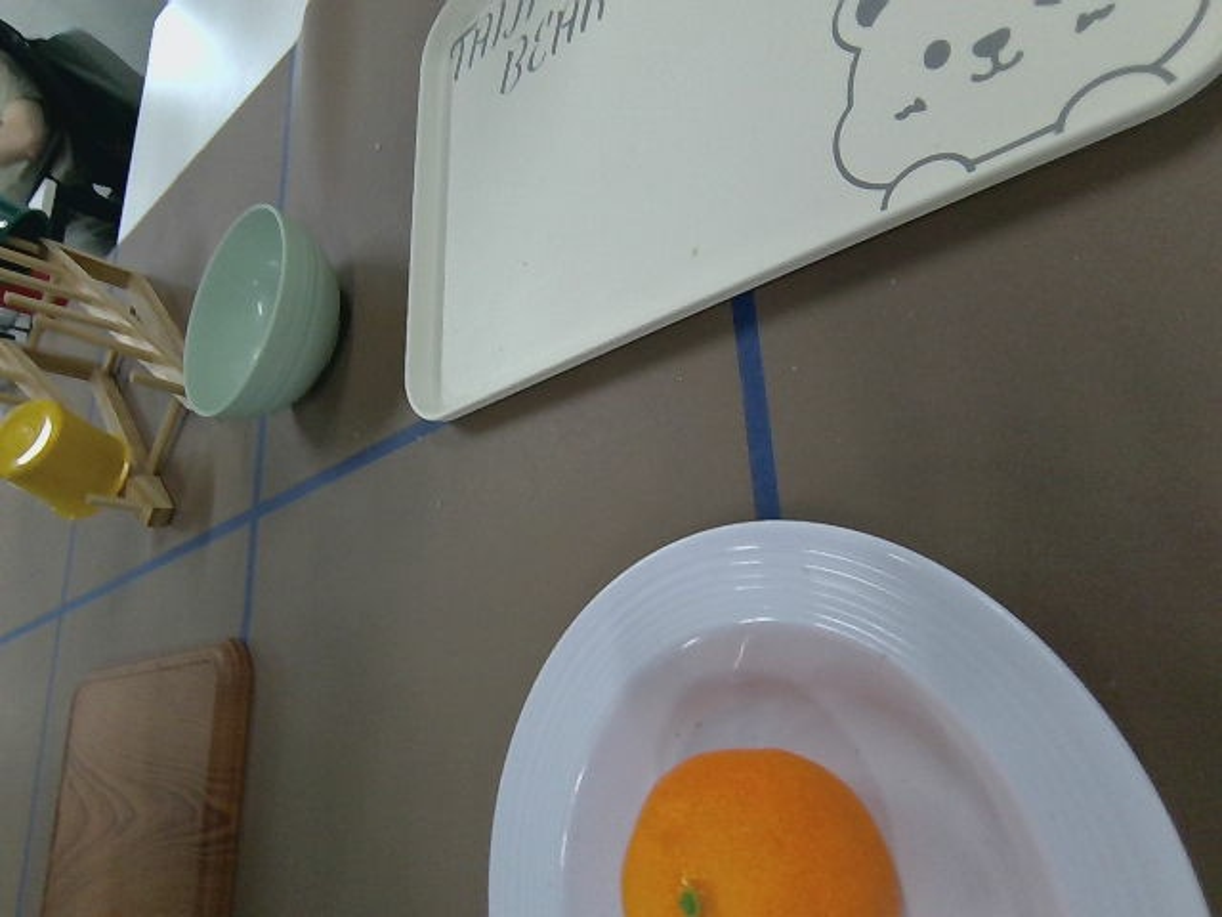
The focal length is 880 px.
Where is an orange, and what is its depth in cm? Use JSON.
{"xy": [760, 837], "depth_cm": 22.0}
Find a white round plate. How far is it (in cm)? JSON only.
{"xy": [573, 726], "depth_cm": 30.4}
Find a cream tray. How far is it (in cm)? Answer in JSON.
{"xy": [671, 172], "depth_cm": 37.2}
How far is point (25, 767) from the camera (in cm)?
81.0
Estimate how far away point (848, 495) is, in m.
0.285
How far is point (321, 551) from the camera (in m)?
0.513
